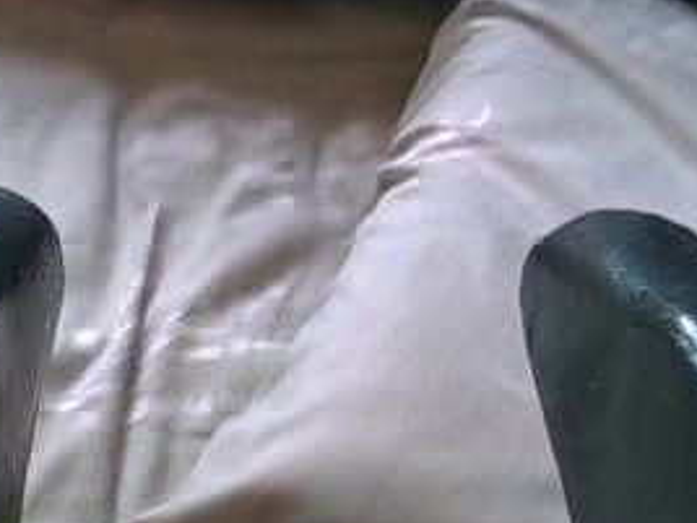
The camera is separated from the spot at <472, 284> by 47.9 cm.
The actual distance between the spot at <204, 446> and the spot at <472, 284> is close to 14.7 cm.
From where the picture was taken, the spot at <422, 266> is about 49.2 cm away.
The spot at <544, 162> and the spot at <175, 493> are 26.6 cm apart.
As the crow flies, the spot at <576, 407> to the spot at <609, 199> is 47.0 cm.
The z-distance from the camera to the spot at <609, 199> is 55.3 cm.
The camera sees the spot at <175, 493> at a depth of 43.8 cm.
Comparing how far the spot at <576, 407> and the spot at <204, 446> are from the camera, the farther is the spot at <204, 446>.
